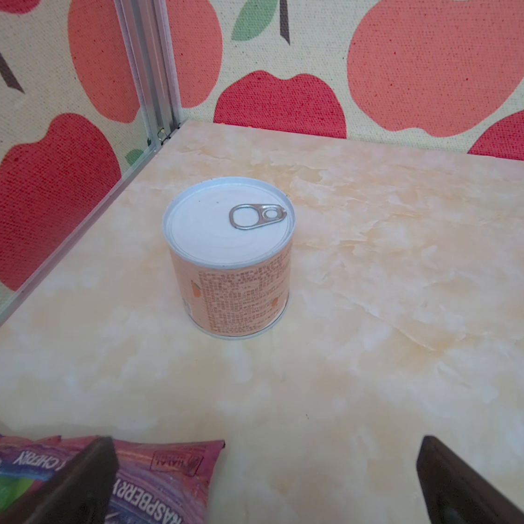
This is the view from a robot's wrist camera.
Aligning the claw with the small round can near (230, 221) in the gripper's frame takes 2.0 cm left and 3.3 cm up.
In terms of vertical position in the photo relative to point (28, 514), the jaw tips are further up.
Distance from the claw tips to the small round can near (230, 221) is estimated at 11.4 cm.
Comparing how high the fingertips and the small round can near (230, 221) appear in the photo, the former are lower.
